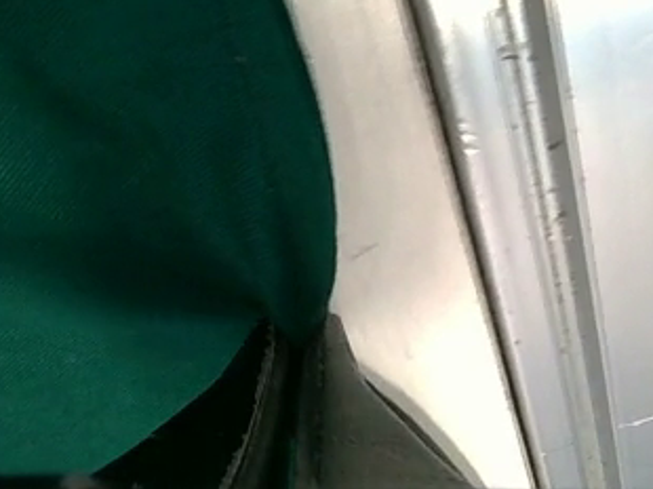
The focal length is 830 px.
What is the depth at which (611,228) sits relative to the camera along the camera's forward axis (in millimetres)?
148

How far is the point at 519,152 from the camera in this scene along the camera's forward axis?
13.5 cm

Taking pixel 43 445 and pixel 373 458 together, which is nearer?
pixel 373 458

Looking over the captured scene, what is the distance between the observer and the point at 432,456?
84 millimetres

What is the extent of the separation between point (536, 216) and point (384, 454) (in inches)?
2.85

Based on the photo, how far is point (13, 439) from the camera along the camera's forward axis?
15.7 centimetres

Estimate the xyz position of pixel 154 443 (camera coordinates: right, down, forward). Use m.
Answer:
(-0.018, 0.021, 0.087)

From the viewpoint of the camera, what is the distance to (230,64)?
0.118 metres

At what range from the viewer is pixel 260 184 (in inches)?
5.10

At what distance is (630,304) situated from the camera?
16.0 cm

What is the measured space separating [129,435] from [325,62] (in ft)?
0.267

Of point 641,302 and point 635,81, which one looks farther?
point 641,302

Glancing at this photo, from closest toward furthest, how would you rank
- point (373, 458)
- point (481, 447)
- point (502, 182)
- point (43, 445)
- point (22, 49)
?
point (373, 458)
point (22, 49)
point (502, 182)
point (43, 445)
point (481, 447)

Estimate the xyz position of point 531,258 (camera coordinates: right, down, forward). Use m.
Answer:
(0.037, 0.002, 0.150)

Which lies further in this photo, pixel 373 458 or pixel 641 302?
pixel 641 302

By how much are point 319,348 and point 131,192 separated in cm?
3.8

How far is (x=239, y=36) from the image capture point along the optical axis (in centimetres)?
11.6

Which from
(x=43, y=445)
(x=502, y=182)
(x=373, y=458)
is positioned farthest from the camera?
(x=43, y=445)

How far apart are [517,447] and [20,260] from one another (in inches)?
4.41

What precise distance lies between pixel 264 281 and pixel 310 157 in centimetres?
2.4

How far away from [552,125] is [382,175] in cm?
2.9

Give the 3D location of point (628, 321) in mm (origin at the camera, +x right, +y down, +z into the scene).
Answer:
(60, 15, 163)

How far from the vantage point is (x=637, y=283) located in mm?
157
